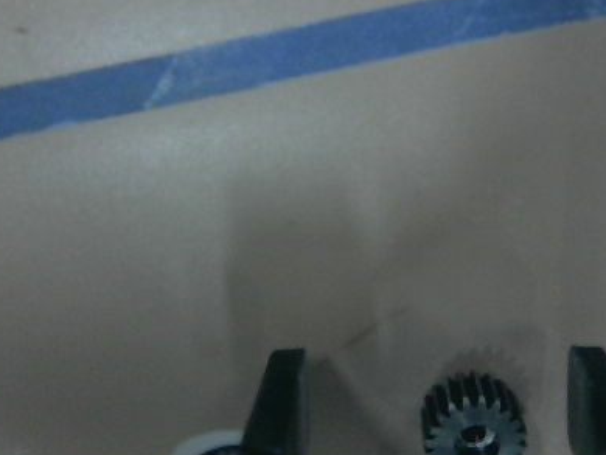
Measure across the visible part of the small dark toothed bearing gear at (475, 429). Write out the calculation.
Physical size ≈ 2.1 cm
Opposite edges: (424, 441), (521, 419)
Apparent size = sqrt((521 - 424)^2 + (441 - 419)^2) = 99 px
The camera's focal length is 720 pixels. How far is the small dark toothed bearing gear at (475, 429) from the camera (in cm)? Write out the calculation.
Distance = focal length * physical size / apparent size = 720 * 2.1 / 99 = 15.3 cm
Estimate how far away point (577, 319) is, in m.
0.157
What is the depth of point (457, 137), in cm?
14.8
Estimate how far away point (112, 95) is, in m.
0.144
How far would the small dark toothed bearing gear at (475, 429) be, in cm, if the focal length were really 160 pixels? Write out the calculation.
Distance = focal length * physical size / apparent size = 160 * 2.1 / 99 = 3.4 cm
